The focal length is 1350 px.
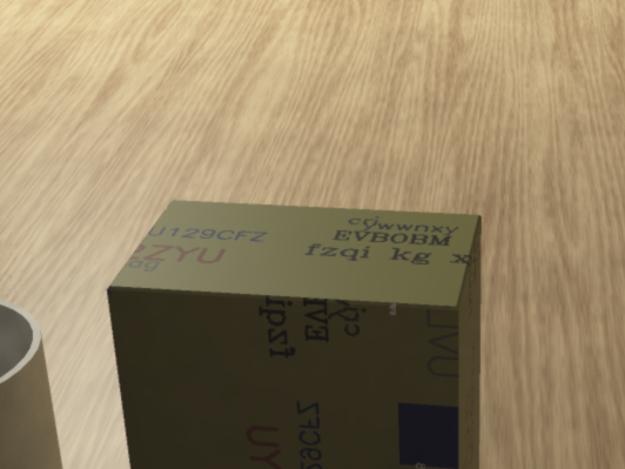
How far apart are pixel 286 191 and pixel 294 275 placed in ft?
1.581

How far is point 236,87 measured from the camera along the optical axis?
1.038 meters

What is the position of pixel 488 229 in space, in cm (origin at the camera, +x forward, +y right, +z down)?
(79.4, 10.4, -0.3)

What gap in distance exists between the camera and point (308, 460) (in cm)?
38.9

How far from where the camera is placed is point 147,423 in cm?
39.6

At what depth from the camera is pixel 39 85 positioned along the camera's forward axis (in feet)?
3.484

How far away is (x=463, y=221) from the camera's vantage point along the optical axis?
15.92 inches

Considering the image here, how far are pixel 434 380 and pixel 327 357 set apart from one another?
30 millimetres

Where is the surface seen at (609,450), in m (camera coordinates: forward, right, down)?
(0.589, 0.131, 0.095)

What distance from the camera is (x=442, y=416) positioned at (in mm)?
373

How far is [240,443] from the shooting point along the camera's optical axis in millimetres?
392

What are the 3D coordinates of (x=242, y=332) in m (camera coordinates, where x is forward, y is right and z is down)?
(0.375, -0.019, 0.027)

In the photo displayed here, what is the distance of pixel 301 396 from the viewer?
38.0 cm

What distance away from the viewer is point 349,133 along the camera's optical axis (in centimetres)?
94.2
